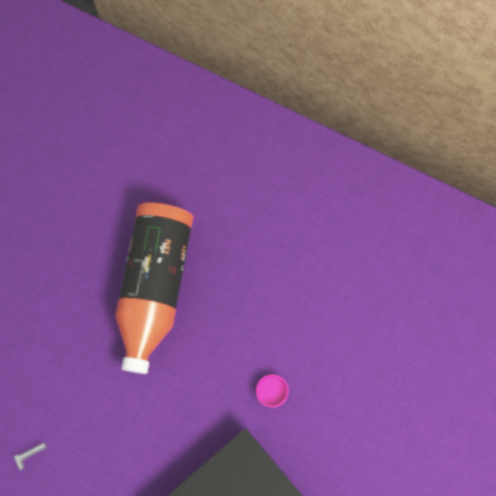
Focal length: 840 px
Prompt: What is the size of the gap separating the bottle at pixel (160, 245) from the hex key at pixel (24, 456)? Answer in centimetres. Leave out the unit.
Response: 13

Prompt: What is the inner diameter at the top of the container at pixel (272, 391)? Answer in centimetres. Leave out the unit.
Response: 3

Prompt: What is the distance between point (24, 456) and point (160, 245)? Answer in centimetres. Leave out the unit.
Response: 29

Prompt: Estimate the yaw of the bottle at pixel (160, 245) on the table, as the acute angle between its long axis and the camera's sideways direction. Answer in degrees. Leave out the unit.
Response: 81

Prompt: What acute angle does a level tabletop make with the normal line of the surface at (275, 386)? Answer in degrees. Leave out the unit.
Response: 89

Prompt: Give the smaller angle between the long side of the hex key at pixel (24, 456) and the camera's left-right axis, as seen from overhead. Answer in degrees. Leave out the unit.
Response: 27

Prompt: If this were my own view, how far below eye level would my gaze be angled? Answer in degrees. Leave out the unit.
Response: 76

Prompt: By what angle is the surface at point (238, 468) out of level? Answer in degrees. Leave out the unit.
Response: 0

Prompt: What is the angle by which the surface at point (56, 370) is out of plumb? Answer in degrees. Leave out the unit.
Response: 90

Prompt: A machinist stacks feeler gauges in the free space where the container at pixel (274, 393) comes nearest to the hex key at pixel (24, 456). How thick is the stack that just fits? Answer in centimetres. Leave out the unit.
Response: 26

